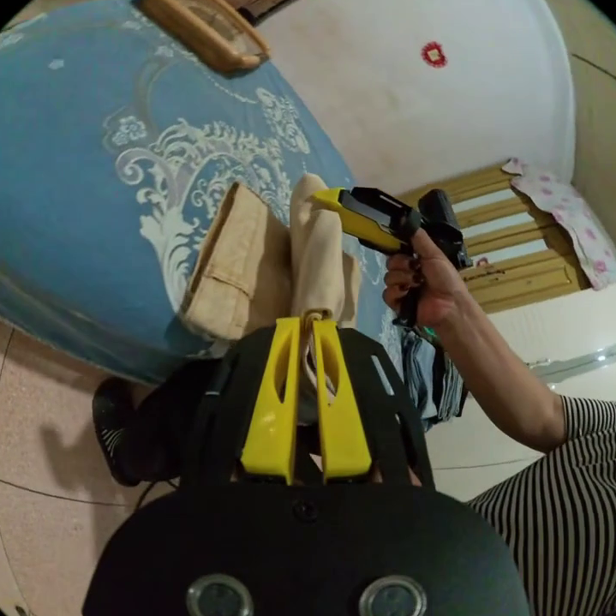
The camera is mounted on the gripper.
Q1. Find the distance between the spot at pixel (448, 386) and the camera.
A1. 1.30 meters

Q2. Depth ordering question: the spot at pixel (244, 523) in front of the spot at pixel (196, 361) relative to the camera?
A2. yes

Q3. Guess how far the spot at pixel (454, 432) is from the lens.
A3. 1.57 meters

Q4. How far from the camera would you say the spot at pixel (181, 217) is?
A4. 0.27 meters

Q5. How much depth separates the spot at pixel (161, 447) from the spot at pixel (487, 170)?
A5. 2.03 meters

